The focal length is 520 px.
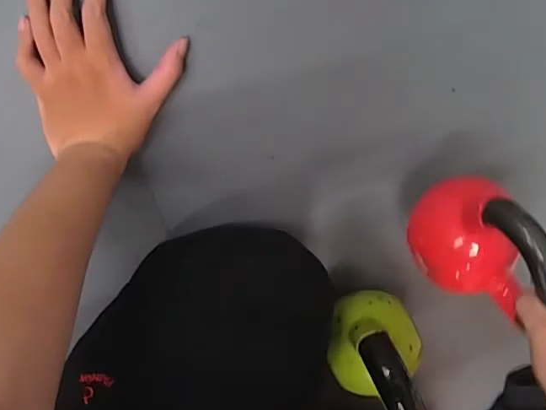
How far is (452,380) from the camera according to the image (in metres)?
0.715

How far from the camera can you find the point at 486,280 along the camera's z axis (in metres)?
0.453

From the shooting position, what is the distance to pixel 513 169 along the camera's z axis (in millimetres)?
534

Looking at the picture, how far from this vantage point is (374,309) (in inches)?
19.93

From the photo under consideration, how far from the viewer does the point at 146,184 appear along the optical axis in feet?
1.593

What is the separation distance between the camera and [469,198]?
16.80 inches

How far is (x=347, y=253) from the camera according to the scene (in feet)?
1.789

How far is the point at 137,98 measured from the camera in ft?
1.348

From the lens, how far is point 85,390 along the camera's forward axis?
1.192ft
